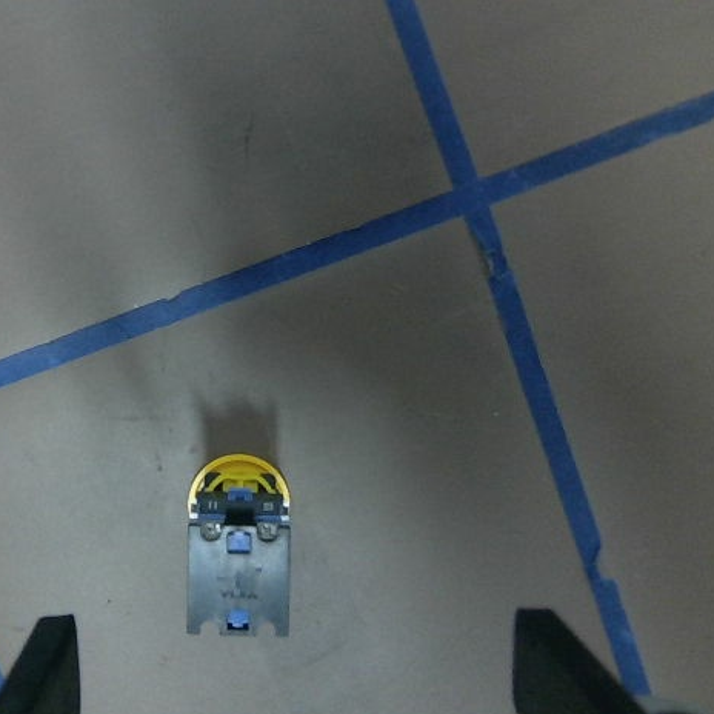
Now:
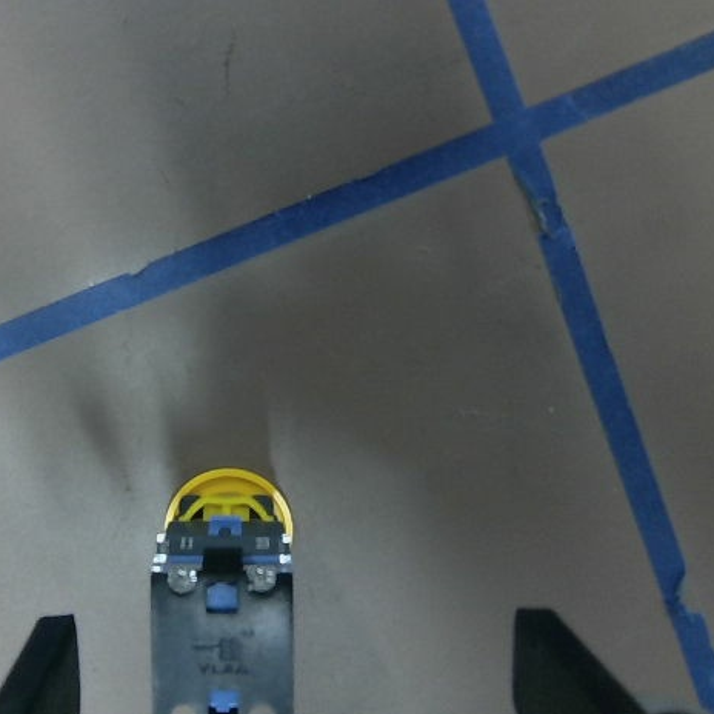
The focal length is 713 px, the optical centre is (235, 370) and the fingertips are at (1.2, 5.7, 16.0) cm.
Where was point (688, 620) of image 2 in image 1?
[603, 586]
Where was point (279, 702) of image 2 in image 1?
[278, 620]
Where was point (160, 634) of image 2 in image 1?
[193, 568]
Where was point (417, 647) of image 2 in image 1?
[387, 599]
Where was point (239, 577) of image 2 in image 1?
[252, 528]
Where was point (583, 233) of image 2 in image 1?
[523, 276]
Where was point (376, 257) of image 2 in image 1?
[360, 291]
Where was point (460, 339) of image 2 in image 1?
[425, 357]
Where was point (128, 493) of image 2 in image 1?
[160, 472]
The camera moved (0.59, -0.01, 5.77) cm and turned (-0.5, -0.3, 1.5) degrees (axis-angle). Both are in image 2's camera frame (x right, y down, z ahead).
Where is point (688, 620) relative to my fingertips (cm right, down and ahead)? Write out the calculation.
Same point in image 1: (603, 586)
Lens distortion: small
Without the rotation = (603, 586) rotated by (0.5, 0.3, -1.5) degrees = (612, 570)
Shift in x = 612 − 688 = -76 px
Pixels from centre = 612 − 235 = 377 px
Depth = (focal length × move right − pixels from centre × move ahead) ÷ shift = (713 × 0.59 − 377 × 5.77) ÷ (-76) = (420.67 − 2175.29) ÷ (-76) = -1754.62 ÷ (-76) = 23.1 cm
Right of the camera = (x − centre x) × depth ÷ focal length = (688 − 235) × 23.1 ÷ 713 = 14.7 cm
Down from the camera = (y − centre y) × depth ÷ focal length = (620 − 370) × 23.1 ÷ 713 = 8.1 cm
From the fingertips = (right, down, depth) − fingertips = (14.7, 8.1, 23.1) − (1.2, 5.7, 16.0) = (13.5, 2.4, 7.1) cm
Is that point where the fingertips would close? no
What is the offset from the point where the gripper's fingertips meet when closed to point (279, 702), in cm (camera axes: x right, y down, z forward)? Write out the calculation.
Same point in image 1: (278, 620)
Lens distortion: small
Without the rotation = (278, 620) rotated by (0.5, 0.3, -1.5) degrees = (288, 612)
Shift in y = 612 − 702 = -90 px
Pixels from centre = 612 − 370 = 242 px
Depth = (focal length × move down − pixels from centre × move ahead) ÷ shift = (713 × (-0.01) − 242 × 5.77) ÷ (-90) = (-7.13 − 1396.34) ÷ (-90) = -1403.47 ÷ (-90) = 15.6 cm
Right of the camera = (x − centre x) × depth ÷ focal length = (279 − 235) × 15.6 ÷ 713 = 1.0 cm
Down from the camera = (y − centre y) × depth ÷ focal length = (702 − 370) × 15.6 ÷ 713 = 7.3 cm
From the fingertips = (right, down, depth) − fingertips = (1.0, 7.3, 15.6) − (1.2, 5.7, 16.0) = (-0.2, 1.6, -0.4) cm
Is that point where the fingertips would close? maybe
